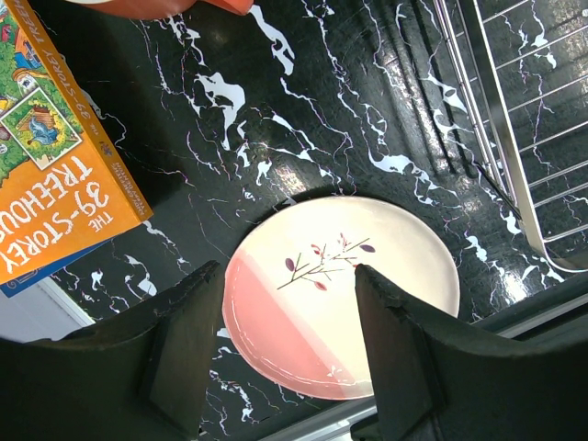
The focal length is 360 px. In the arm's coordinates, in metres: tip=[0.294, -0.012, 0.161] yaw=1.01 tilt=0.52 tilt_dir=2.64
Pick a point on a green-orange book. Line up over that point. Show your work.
Green-orange book: at (46, 175)
Spot straight below the gripper: (299, 185)
Offset right in the picture ≈ -0.167 m
Offset up in the picture ≈ 0.018 m
Picture right, in the arm's axes = (cos(yaw), sin(yaw)) = (cos(1.01), sin(1.01)) = (0.532, 0.847)
Picture up, in the arm's axes = (-sin(yaw), cos(yaw)) = (-0.847, 0.532)
Move = offset right × picture right + offset up × picture up = -0.167 × (0.532, 0.847) + 0.018 × (-0.847, 0.532) = (-0.104, -0.132) m
New position = tip + move = (0.294, -0.012) + (-0.104, -0.132) = (0.190, -0.144) m
Length of the move = √((-0.104)² + (-0.132)²) = 0.168 m
Lined up before moving (within 0.02 m)? 0.168 ≥ 0.02, so no
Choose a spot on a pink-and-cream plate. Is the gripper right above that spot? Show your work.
Pink-and-cream plate: at (340, 312)
Spot straight below the gripper: (299, 185)
Offset right in the picture ≈ 0.038 m
Offset up in the picture ≈ -0.118 m
Picture right, in the arm's axes = (cos(yaw), sin(yaw)) = (cos(1.01), sin(1.01)) = (0.532, 0.847)
Picture up, in the arm's axes = (-sin(yaw), cos(yaw)) = (-0.847, 0.532)
Move = offset right × picture right + offset up × picture up = 0.038 × (0.532, 0.847) + (-0.118) × (-0.847, 0.532) = (0.120, -0.031) m
New position = tip + move = (0.294, -0.012) + (0.120, -0.031) = (0.414, -0.043) m
Length of the move = √(0.120² + (-0.031)²) = 0.124 m
Lined up (within 0.02 m)? 0.124 ≥ 0.02, so no
